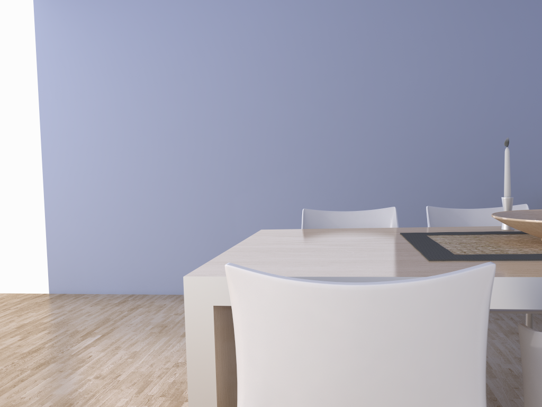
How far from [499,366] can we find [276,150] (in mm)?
2189

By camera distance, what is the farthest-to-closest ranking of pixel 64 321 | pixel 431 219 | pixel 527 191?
pixel 527 191, pixel 64 321, pixel 431 219

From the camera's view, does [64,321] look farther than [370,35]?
No

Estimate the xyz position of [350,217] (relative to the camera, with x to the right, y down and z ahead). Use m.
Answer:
(0.39, 0.07, 2.28)

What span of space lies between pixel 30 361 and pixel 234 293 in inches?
87.5

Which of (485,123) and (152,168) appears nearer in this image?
(485,123)

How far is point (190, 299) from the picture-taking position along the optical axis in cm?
108

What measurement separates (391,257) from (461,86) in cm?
271

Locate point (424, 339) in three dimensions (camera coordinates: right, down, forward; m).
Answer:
(0.24, 0.21, 0.73)

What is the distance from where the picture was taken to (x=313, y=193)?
372 cm

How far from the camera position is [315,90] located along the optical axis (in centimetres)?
368

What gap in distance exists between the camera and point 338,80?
3.65 meters

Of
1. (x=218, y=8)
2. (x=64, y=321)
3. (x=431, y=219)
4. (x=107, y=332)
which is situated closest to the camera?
(x=431, y=219)

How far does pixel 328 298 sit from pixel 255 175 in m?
3.09

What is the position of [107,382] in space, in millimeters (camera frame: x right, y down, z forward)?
(-776, 849, 2224)

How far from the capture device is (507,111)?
347 cm

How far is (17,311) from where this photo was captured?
140 inches

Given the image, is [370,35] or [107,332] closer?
[107,332]

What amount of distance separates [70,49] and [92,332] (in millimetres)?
2412

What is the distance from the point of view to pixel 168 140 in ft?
12.8

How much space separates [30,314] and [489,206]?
3.50 m

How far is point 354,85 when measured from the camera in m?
3.63

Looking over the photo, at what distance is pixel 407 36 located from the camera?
3550 mm
